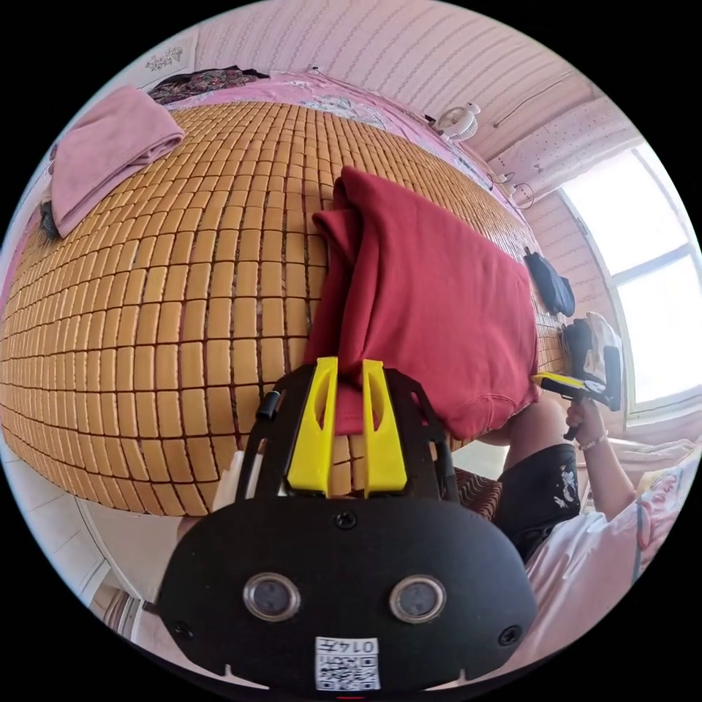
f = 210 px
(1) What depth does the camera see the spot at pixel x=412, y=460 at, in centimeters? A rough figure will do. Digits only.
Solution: 7
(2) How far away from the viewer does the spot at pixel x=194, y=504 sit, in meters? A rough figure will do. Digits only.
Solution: 0.12
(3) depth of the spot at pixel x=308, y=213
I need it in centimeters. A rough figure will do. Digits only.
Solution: 21
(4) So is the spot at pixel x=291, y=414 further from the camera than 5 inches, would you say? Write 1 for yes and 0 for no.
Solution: 0
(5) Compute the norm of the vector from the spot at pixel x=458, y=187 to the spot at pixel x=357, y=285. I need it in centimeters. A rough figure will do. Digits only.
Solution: 63
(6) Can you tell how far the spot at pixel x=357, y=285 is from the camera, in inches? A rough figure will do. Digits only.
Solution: 7
